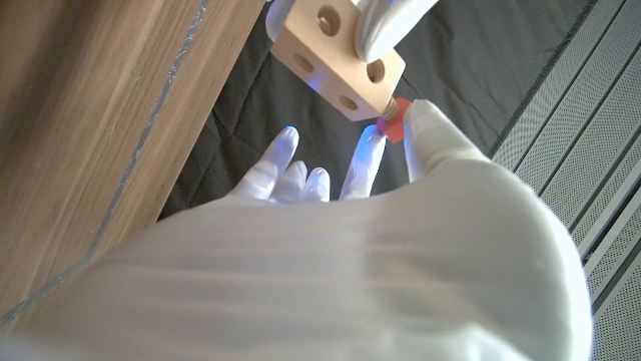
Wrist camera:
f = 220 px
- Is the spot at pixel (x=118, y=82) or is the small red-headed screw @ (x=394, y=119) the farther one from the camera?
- The spot at pixel (x=118, y=82).
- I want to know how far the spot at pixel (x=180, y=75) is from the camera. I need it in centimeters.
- Around 30.2 cm.
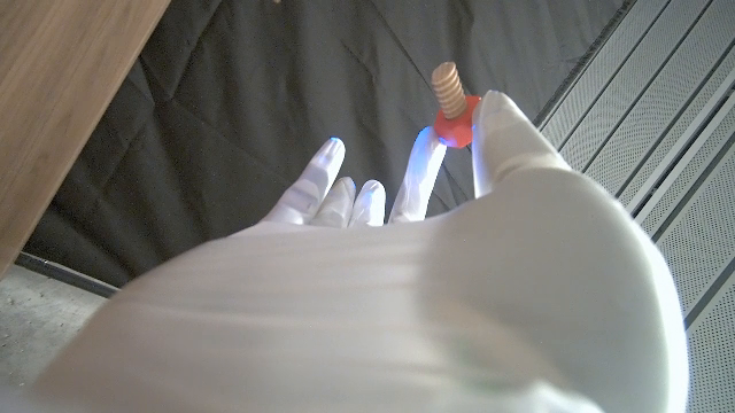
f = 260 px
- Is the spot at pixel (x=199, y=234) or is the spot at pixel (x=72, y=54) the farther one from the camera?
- The spot at pixel (x=199, y=234).
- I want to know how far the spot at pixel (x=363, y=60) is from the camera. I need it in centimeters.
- Around 54.9 cm.
